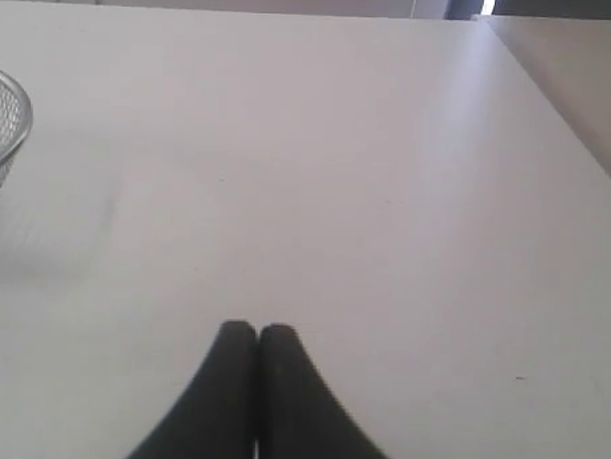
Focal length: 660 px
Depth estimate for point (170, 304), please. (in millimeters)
338 mm.
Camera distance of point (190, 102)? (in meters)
0.513 m.
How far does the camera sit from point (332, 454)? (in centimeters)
7.6 cm.
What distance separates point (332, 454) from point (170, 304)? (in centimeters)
27.2 cm.
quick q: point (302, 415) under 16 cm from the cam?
Yes.
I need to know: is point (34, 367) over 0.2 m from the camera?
Yes.
